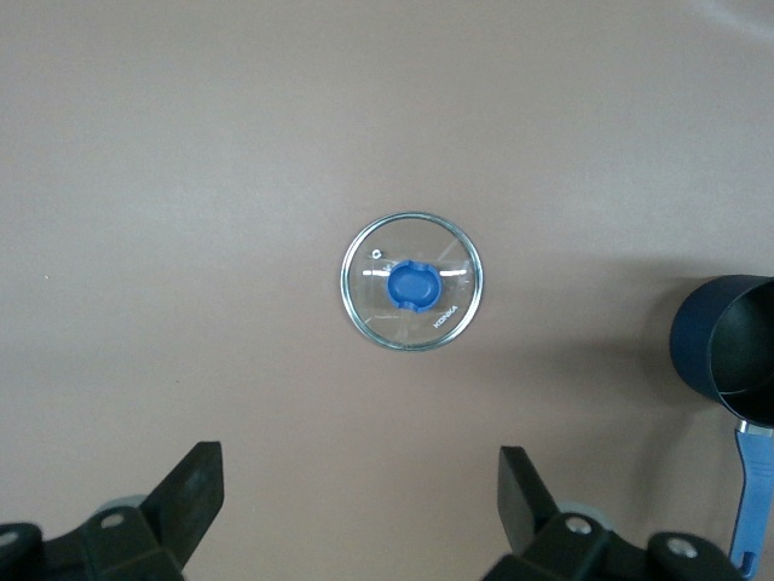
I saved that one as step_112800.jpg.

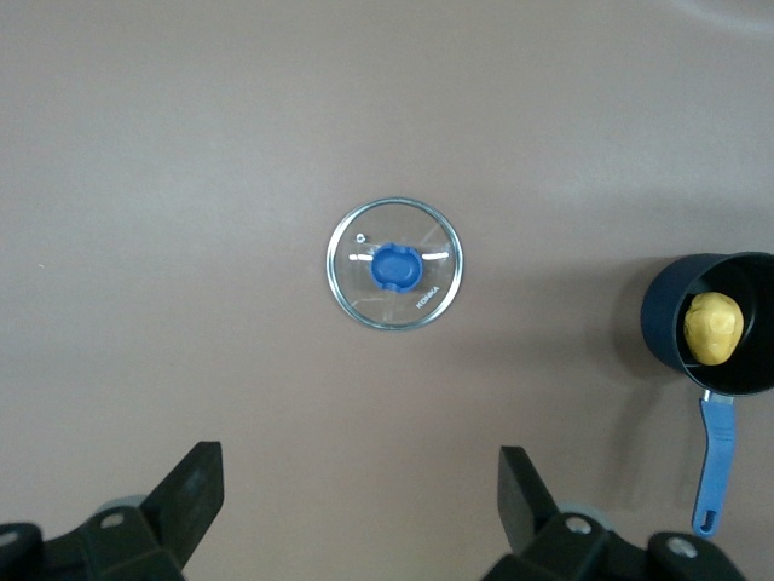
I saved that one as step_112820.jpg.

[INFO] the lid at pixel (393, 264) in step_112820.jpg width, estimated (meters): 0.173
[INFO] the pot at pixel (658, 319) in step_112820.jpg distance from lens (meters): 0.572
